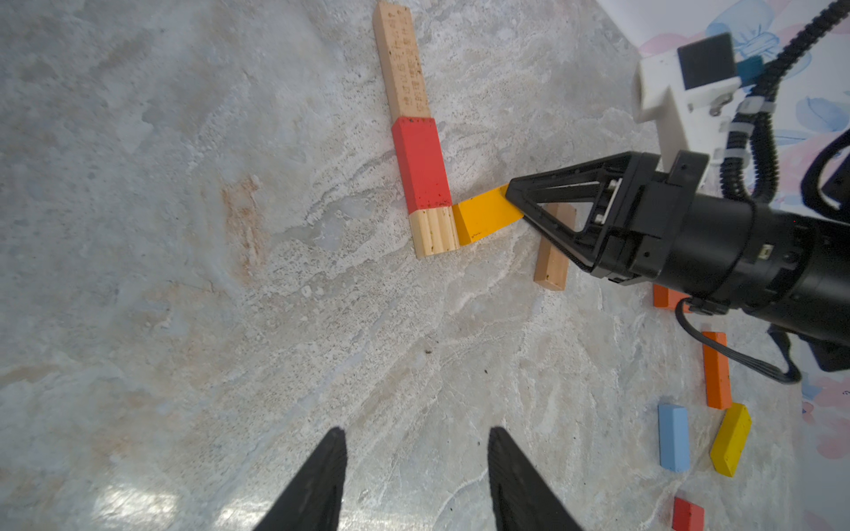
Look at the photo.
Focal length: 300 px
How far do the fingertips need to slide left or right to match up with the short pale wood block at pixel column 434, row 229?

11 mm right.

How far is the yellow-orange block at pixel column 482, row 215 laterally from where the fingertips are?
A: 48 mm left
B: 48 mm right

B

What's the horizontal offset of the small wood block at pixel column 554, row 262 from the tool tip in this view?
A: 119 mm left
B: 119 mm right

B

Distance, please: fingertips to the light blue block at pixel column 673, row 437.
A: 724 mm
B: 1413 mm
C: 2757 mm
D: 371 mm

D

Is the long natural-wood bar rightward of where the gripper currently is?
A: No
B: Yes

A

Tell me how far into the scene the long natural-wood bar sits, measured from the camera.
A: 106 mm
B: 782 mm
C: 206 mm
D: 401 mm

C

which direction should the robot hand go, and how much, to face the red block at pixel column 420, row 163 straight on
A: 1 mm right, then 57 mm down
B: 1 mm right, then 57 mm up

B

How far past the fingertips, in the pointing direction, is the short pale wood block at pixel column 434, row 229?
A: 65 mm
B: 132 mm
C: 32 mm

B

